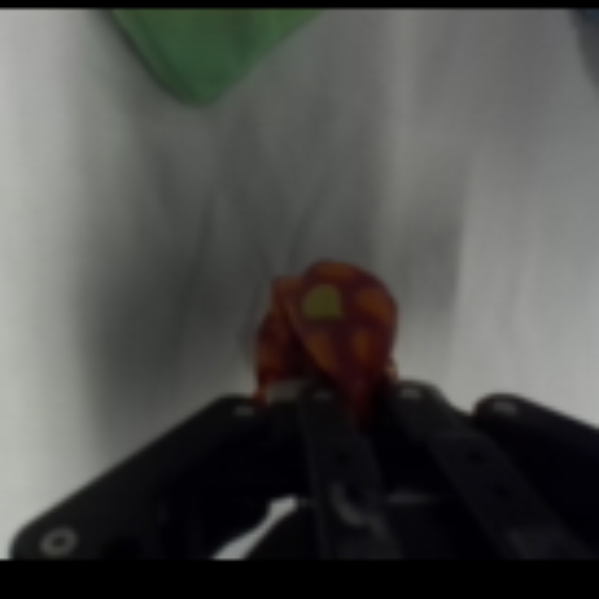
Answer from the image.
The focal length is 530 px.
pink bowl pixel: no pink bowl visible
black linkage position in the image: (330, 474)
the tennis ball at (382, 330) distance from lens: can't see any tennis ball
